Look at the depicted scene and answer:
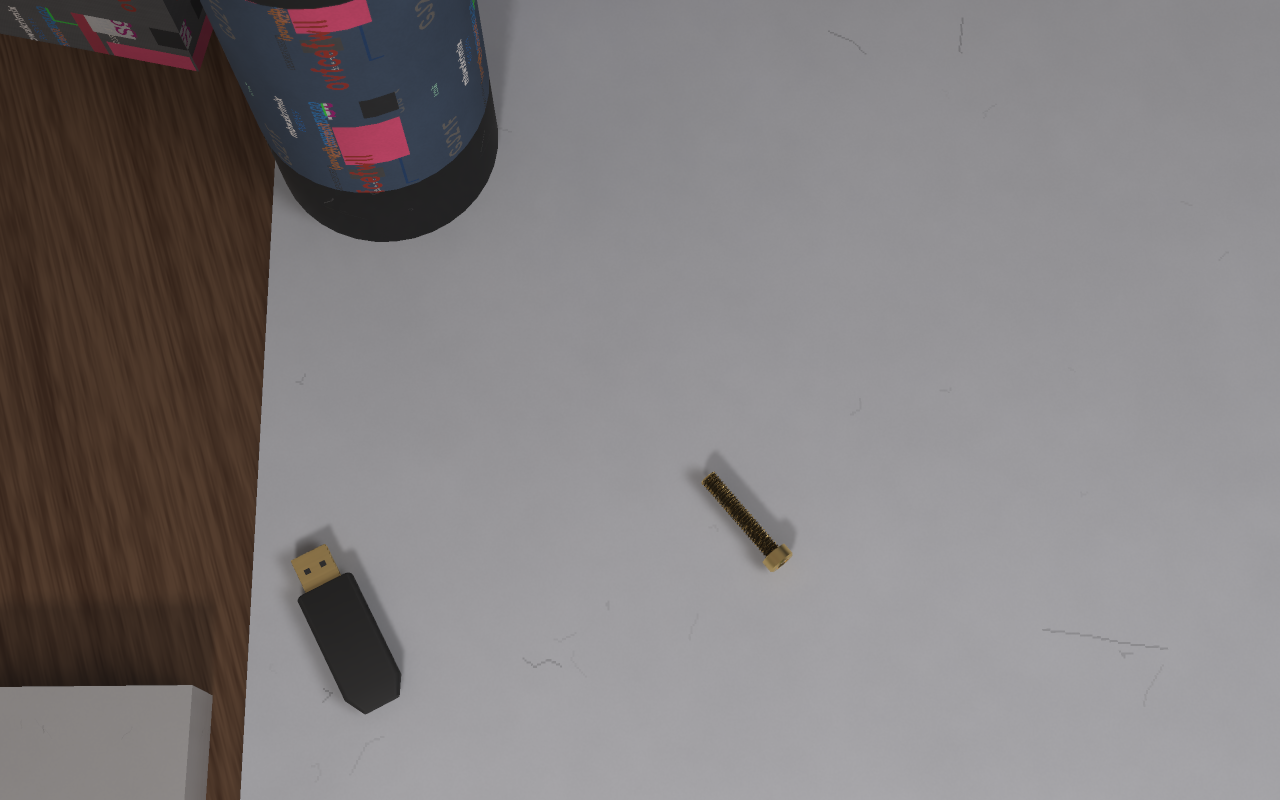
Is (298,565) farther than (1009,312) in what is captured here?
No

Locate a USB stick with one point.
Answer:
(346, 632)

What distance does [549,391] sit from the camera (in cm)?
53.8

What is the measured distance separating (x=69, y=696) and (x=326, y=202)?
172mm

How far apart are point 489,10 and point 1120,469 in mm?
269

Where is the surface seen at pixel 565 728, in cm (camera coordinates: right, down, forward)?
(-2.3, 10.2, 50.5)

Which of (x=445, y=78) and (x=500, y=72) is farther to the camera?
(x=500, y=72)

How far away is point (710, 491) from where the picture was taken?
1.718 feet

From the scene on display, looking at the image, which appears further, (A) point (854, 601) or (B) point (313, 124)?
(A) point (854, 601)

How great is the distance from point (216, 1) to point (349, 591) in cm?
18.6

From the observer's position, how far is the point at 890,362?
542 millimetres

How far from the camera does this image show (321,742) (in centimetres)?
50.4

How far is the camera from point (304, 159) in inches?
19.70

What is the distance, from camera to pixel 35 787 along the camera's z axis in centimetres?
47.5

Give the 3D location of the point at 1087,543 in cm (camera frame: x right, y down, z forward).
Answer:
(14.4, 4.6, 52.4)

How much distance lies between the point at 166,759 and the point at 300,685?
0.157ft

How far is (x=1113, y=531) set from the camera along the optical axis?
525 mm

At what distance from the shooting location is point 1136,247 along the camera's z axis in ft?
1.821
